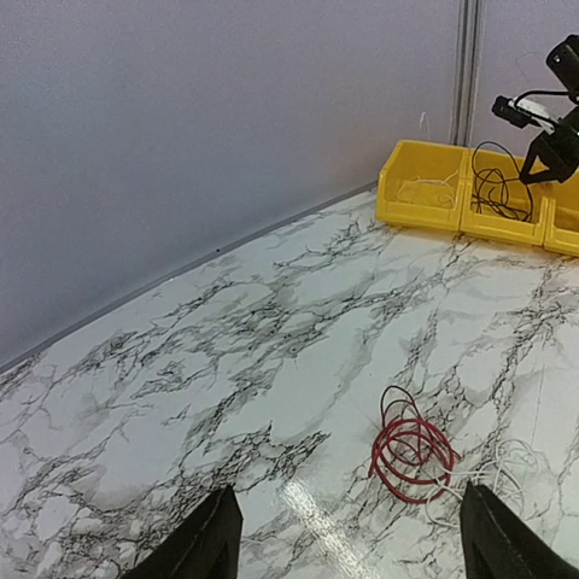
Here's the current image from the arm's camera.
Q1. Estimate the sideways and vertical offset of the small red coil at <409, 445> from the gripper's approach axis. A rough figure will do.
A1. right: 2 in / down: 7 in

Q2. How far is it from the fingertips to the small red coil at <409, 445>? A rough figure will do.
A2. 11 in

